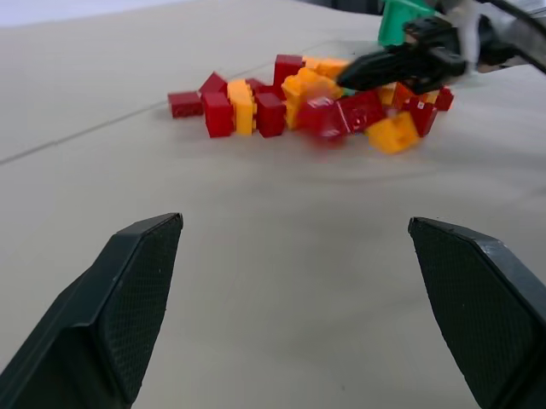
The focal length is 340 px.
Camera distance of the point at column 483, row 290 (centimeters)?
The point at column 483, row 290 sits about 6.9 cm away.

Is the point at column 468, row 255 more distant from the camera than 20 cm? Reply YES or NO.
NO

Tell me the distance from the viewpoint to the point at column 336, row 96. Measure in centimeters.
Approximately 29.5 cm.

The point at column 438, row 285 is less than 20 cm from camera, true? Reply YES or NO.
YES

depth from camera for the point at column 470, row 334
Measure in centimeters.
The camera is 7.2 cm from the point at column 470, row 334.

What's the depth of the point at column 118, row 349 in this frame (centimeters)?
Close to 6.2 cm.

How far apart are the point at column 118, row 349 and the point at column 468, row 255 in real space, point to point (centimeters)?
7.5 cm

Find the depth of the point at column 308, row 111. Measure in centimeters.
28.9 cm from the camera.

